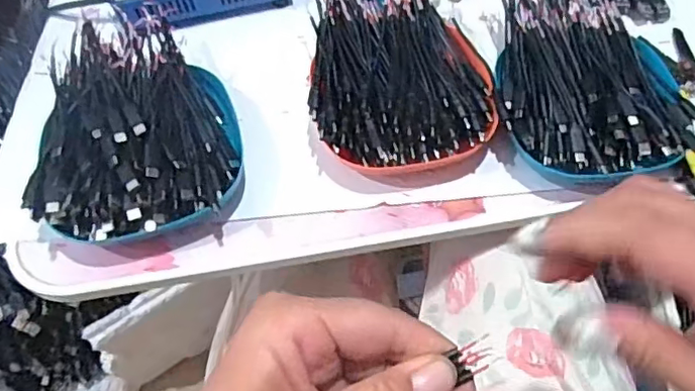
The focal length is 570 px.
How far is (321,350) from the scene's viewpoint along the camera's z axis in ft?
0.676

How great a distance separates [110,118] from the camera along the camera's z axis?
15.82 inches

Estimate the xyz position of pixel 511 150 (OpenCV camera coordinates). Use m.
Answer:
(0.127, -0.035, 0.430)

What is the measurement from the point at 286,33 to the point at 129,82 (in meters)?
0.142

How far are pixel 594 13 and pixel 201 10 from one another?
1.096 ft

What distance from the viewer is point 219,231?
42.1 cm

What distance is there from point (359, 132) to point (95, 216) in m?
0.177

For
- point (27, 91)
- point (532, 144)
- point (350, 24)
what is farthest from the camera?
point (27, 91)

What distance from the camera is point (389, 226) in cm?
41.4

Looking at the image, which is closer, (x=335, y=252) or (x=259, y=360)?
(x=259, y=360)

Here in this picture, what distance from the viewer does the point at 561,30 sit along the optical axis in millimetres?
431

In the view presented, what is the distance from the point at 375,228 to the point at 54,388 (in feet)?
2.028

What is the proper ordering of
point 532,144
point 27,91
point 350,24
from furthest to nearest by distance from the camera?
point 27,91 → point 350,24 → point 532,144

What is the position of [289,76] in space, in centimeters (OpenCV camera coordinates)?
(-4.8, -10.2, 48.7)

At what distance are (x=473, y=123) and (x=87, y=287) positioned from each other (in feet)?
0.938

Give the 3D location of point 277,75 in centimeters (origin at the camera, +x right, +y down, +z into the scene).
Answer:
(-5.9, -10.3, 48.8)

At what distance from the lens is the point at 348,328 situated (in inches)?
8.26

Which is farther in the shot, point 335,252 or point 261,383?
point 335,252

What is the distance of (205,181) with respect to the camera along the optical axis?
40.4cm

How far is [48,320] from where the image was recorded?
77.8 cm

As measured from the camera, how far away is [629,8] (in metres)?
0.483

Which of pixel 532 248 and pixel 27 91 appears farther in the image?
pixel 27 91

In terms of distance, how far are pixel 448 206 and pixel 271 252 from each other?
13.1cm
